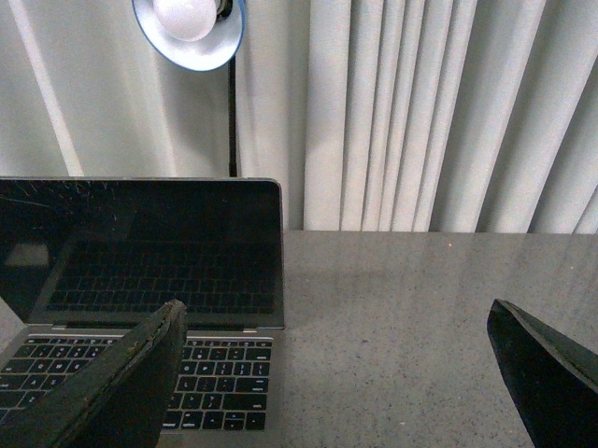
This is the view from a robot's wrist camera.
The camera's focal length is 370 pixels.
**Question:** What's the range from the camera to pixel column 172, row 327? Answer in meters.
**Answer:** 0.089 m.

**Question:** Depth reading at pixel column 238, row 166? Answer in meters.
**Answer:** 0.571 m.

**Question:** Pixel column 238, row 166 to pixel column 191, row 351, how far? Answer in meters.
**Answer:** 0.284 m.

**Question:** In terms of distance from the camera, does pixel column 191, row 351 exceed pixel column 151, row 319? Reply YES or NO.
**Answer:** YES.

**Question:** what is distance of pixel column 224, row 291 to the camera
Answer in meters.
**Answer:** 0.390 m.

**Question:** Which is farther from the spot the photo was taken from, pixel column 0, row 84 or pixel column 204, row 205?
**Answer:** Pixel column 0, row 84.

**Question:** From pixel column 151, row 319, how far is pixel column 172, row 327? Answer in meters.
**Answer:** 0.006 m.

